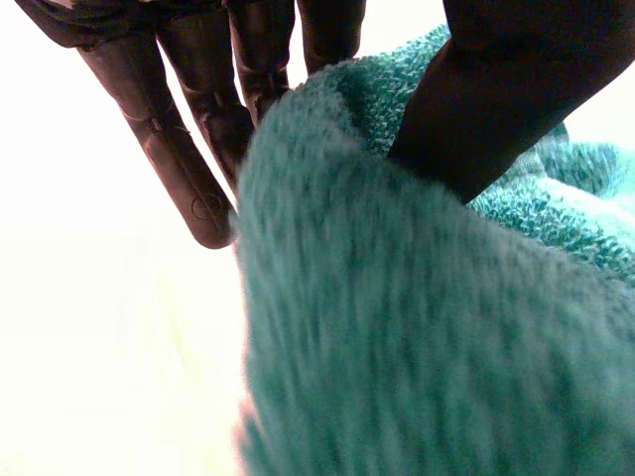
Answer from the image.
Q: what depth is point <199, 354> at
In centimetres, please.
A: 55.4 centimetres
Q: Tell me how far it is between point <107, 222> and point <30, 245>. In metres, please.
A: 0.095 metres
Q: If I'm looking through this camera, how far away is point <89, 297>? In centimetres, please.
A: 51.2 centimetres
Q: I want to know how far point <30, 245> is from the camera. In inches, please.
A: 19.6 inches
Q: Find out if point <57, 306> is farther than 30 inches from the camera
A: no
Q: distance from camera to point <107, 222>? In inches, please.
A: 21.7 inches
